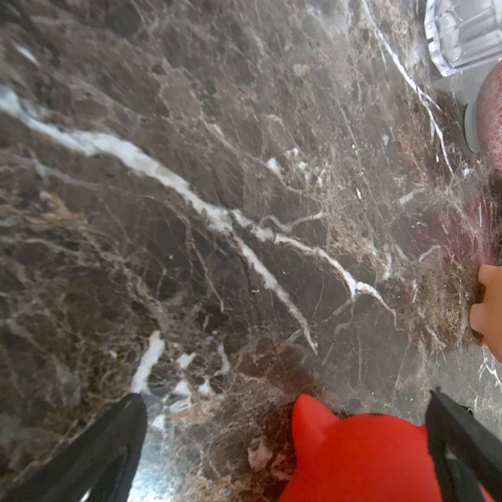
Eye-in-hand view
For the fingertips to be even with the red plastic piggy bank located at <364, 459>, the arm must advance 0.6 cm.
With respect to the gripper tips, the lateral displacement of the red plastic piggy bank located at <364, 459> is 3.4 cm to the right.
In the eye-in-hand camera, the up/down gap between the gripper's aim and the red plastic piggy bank located at <364, 459> is 3.9 cm down.
